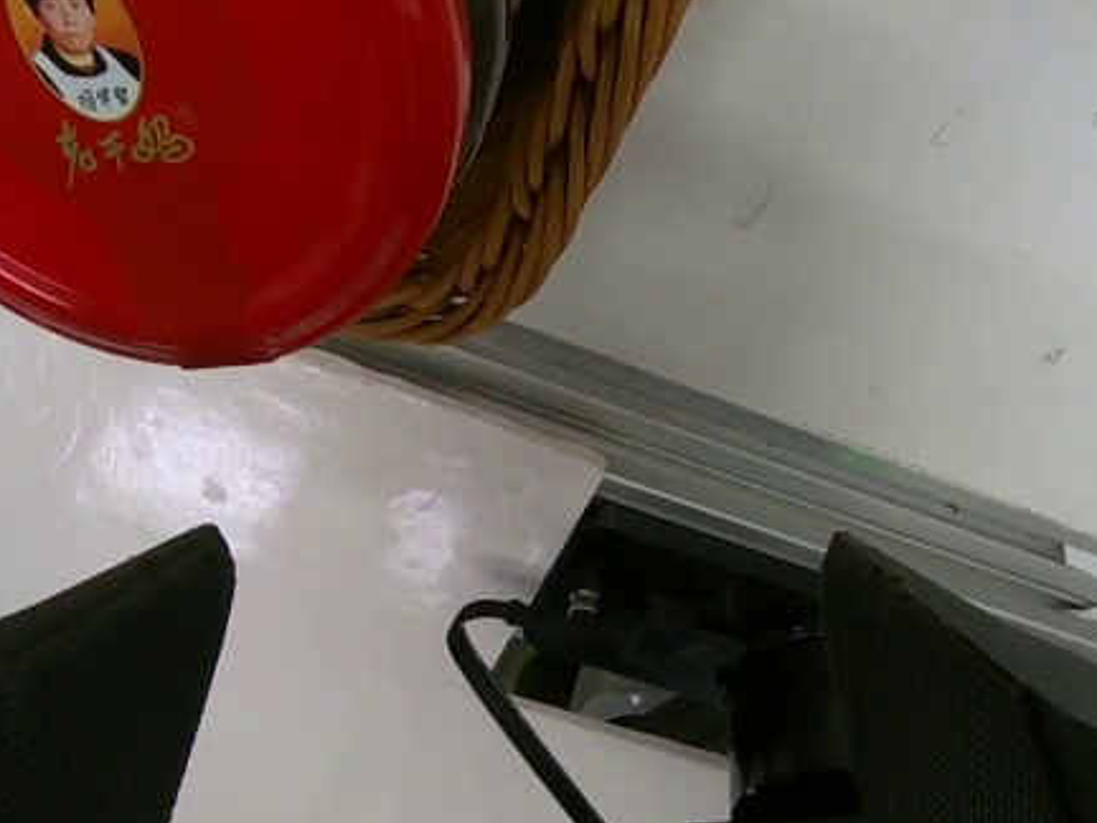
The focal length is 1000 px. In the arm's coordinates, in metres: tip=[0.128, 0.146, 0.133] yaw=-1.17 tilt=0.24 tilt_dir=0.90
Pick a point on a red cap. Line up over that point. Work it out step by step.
Red cap: at (143, 64)
Spot straight below the gripper: (601, 191)
Error right in the image: about -0.029 m
Error up in the image: about 0.077 m
Image right, in the arm's axes = (cos(yaw), sin(yaw)) = (cos(-1.17), sin(-1.17)) = (0.390, -0.921)
Image up, in the arm's axes = (-sin(yaw), cos(yaw)) = (0.921, 0.390)
Move = error right * image right + error up * image up = -0.029 * (0.390, -0.921) + 0.077 * (0.921, 0.390) = (0.060, 0.057) m
Goal = tip + move = (0.128, 0.146) + (0.060, 0.057) = (0.188, 0.203) m
Distance to move = sqrt(0.060^2 + 0.057^2) = 0.083 m
Lined up to begin with (within 0.02 m)? 0.083 >= 0.02, so no
